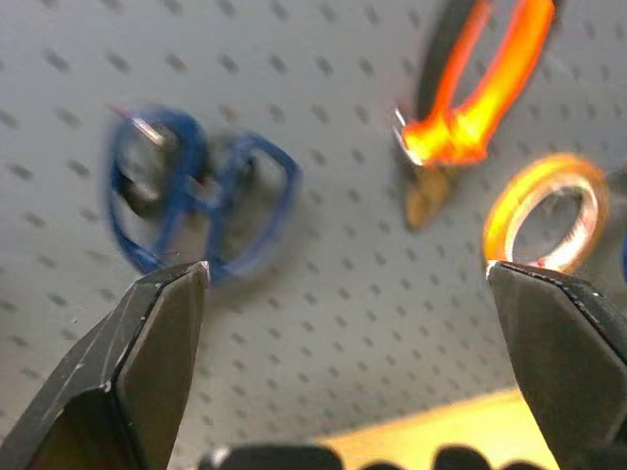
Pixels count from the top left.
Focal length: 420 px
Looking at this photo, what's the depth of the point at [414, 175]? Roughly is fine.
Maybe 25 centimeters.
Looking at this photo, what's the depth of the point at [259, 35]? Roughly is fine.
Maybe 19 centimeters.
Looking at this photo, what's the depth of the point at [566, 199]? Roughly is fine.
Maybe 30 centimeters.
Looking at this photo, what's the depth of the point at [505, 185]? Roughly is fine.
Maybe 28 centimeters.
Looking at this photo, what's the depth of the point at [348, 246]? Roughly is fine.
Maybe 27 centimeters.
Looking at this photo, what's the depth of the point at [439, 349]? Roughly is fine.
Maybe 34 centimeters.
